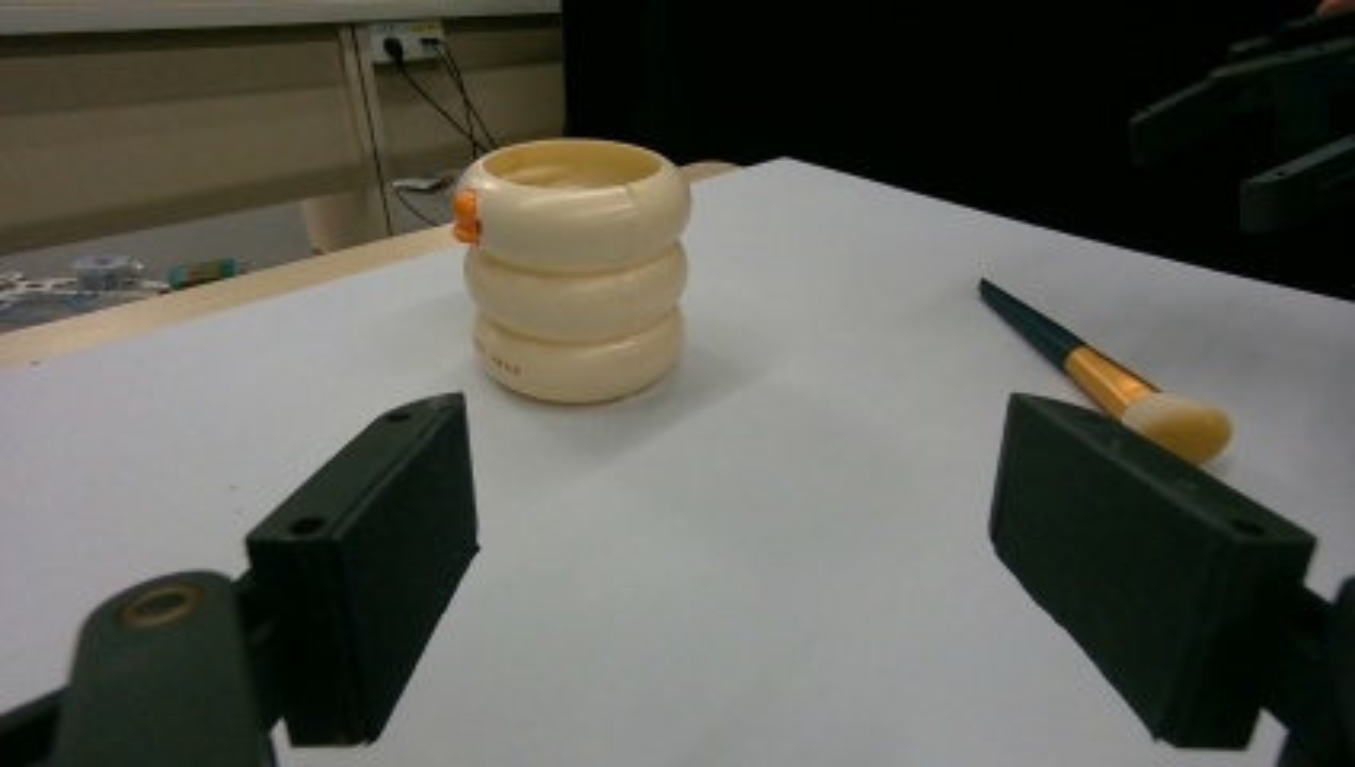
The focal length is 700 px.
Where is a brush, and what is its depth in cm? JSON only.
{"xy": [1177, 423], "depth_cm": 29.1}
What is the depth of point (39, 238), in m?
1.305
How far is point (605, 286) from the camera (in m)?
0.289
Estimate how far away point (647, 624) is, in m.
0.220
